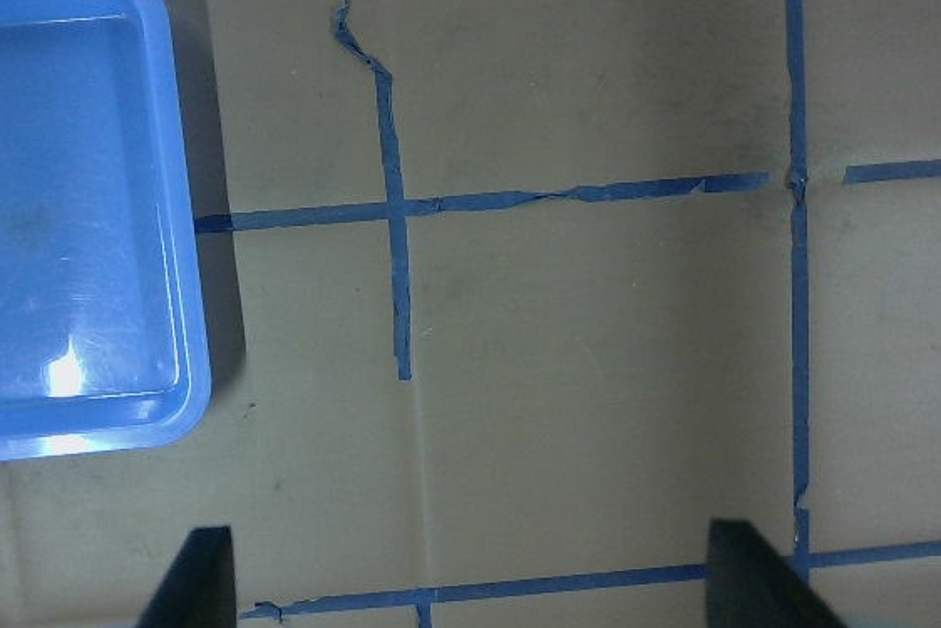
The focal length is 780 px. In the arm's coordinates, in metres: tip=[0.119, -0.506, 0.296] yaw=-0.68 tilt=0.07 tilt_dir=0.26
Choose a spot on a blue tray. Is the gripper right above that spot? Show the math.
Blue tray: pixel (39, 317)
Going straight down, the gripper lands at: (414, 334)
Gap right in the image ≈ -0.217 m
Gap up in the image ≈ 0.017 m
Image right, in the arm's axes = (cos(yaw), sin(yaw)) = (cos(-0.68), sin(-0.68)) = (0.778, -0.629)
Image up, in the arm's axes = (-sin(yaw), cos(yaw)) = (0.629, 0.778)
Move = gap right × image right + gap up × image up = -0.217 × (0.778, -0.629) + 0.017 × (0.629, 0.778) = (-0.158, 0.150) m
Target = tip + move = (0.119, -0.506) + (-0.158, 0.150) = (-0.039, -0.356) m
Distance to move = √((-0.158)² + 0.150²) = 0.218 m
Lined up (within 0.02 m)? 0.218 ≥ 0.02, so no
